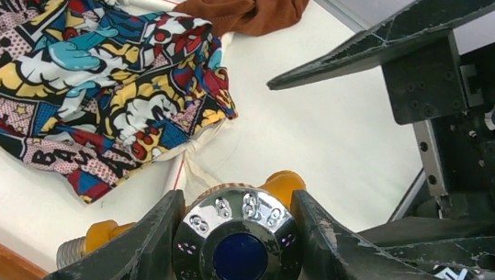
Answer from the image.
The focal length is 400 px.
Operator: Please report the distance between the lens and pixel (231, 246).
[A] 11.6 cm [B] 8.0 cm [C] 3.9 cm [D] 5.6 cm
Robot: A
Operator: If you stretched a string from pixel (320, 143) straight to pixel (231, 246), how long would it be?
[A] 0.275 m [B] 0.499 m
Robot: B
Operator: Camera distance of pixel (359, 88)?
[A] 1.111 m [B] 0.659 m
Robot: B
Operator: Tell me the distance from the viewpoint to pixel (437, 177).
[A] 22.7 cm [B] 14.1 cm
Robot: A
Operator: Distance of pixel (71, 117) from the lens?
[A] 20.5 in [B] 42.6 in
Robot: A
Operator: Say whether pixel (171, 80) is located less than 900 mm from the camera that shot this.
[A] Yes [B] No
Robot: A
